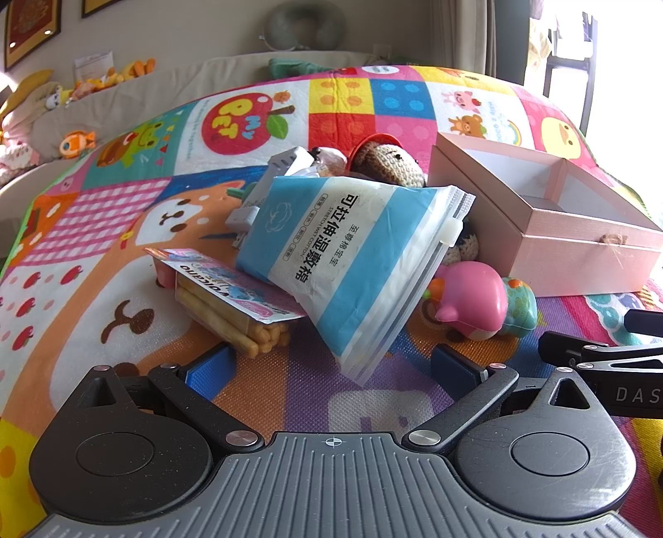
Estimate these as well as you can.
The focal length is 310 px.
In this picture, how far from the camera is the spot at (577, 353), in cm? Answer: 11.2 cm
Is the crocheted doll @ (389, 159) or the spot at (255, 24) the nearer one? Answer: the crocheted doll @ (389, 159)
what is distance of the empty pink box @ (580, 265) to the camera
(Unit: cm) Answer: 17.0 cm
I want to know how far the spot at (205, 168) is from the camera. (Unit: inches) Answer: 15.7 in
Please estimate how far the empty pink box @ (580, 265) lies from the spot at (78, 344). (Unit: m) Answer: 0.348 m
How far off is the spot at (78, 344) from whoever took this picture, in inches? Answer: 5.8 in
